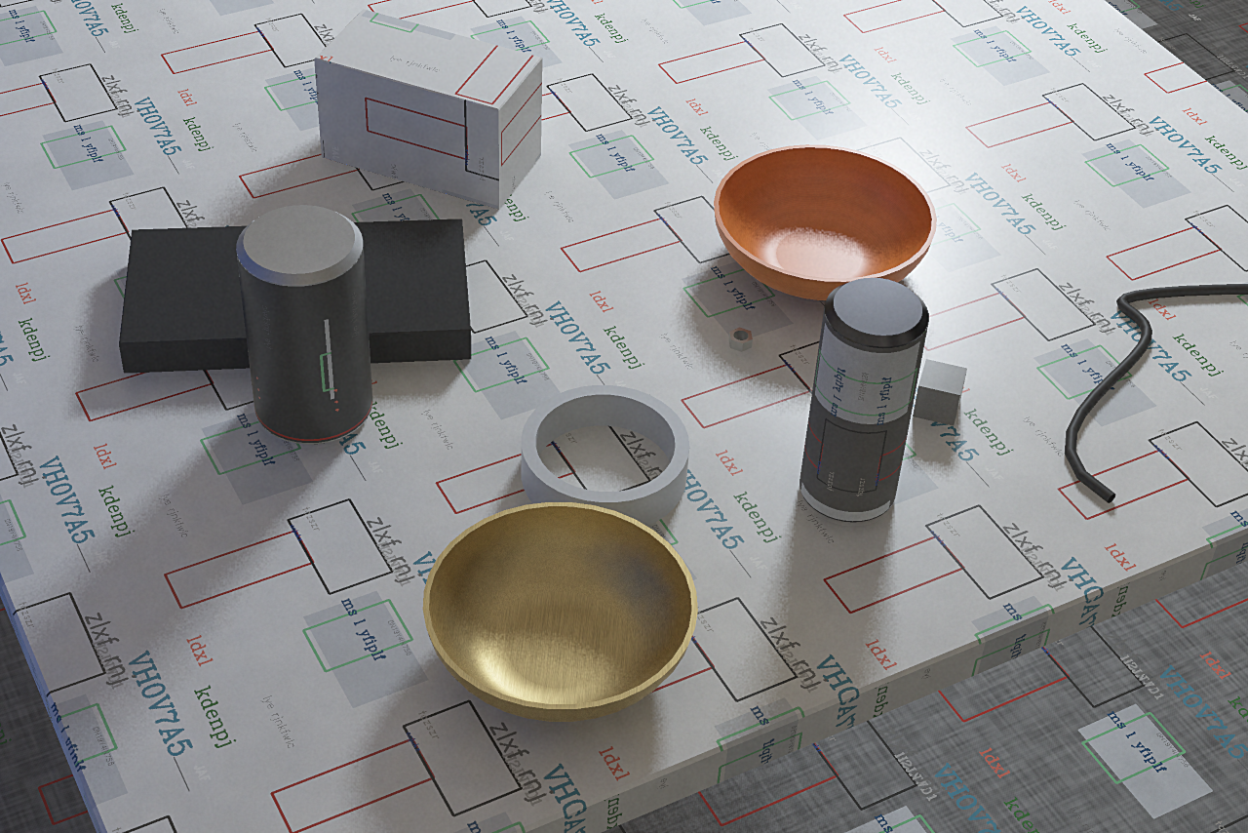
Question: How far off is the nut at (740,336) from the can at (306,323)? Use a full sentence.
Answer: The can at (306,323) and the nut at (740,336) are 0.3 m apart.

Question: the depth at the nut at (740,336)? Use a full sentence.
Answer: The nut at (740,336) sits 1.2 m from the camera.

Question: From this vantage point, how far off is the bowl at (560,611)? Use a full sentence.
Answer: From the lens, the bowl at (560,611) is about 1.0 m away.

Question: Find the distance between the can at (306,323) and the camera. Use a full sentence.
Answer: The can at (306,323) sits 1.1 m from the camera.

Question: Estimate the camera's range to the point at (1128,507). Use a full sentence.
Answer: From the viewpoint of this photo, the point at (1128,507) is 1.1 m away.

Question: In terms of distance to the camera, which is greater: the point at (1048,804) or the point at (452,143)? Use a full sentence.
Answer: When the point at (1048,804) and the point at (452,143) are compared by camera distance, the farther is the point at (1048,804).

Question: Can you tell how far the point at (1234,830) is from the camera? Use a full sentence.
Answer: The depth of the point at (1234,830) is 2.0 m.

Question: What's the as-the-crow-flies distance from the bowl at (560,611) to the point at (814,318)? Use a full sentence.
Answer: A straight line from the bowl at (560,611) to the point at (814,318) would be 0.3 m long.

